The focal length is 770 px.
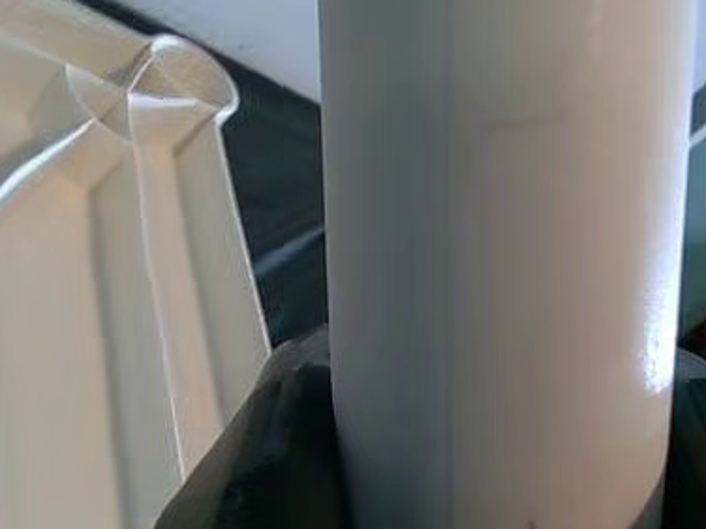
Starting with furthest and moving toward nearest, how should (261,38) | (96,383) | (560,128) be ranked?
1. (261,38)
2. (96,383)
3. (560,128)

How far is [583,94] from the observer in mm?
58

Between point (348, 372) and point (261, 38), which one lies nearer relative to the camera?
point (348, 372)

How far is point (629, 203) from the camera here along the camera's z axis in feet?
0.195

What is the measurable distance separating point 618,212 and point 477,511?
26 millimetres

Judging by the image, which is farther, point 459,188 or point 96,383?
point 96,383

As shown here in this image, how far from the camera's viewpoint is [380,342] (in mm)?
63

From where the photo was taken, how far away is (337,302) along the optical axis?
68 millimetres

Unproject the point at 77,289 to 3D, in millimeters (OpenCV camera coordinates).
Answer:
(-110, 11, 315)

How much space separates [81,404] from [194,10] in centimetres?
32.4

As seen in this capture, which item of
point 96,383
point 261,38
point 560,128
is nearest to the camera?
point 560,128

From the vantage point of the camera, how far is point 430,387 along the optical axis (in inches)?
2.39

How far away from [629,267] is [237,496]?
3.7cm

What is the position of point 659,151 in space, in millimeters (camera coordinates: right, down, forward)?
(25, -9, 61)

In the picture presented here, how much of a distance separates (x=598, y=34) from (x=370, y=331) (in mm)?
29

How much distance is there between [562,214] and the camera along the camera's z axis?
0.191ft

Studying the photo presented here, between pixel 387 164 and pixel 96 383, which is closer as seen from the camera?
pixel 387 164

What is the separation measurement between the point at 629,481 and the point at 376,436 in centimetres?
2.2

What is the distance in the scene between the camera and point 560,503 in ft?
0.196

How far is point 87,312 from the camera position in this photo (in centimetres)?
31.1

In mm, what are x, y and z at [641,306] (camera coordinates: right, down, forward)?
(23, 3, 61)

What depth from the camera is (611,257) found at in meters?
0.059

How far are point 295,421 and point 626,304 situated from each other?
3.1cm
